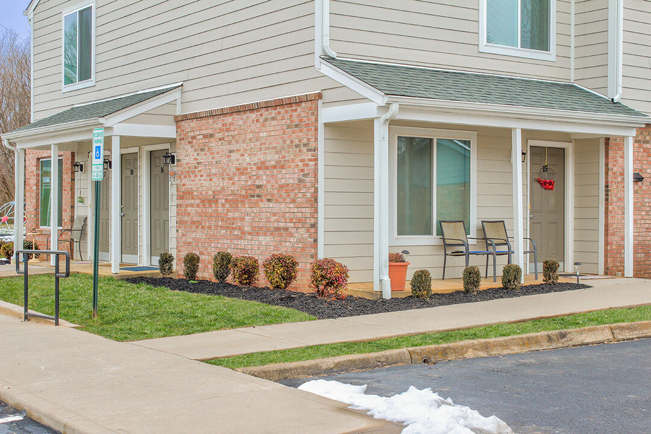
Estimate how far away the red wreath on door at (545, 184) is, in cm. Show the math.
Edges: (535, 180), (554, 183)
Real size ≈ 35.7 cm
Size in pixels = sqrt((554 - 535)^2 + (183 - 180)^2) = 19 px
Focal length ≈ 750 px
Distance from the camera = focal length * real size / size in pixels = 750 * 35.7 / 19 = 1409.2 cm
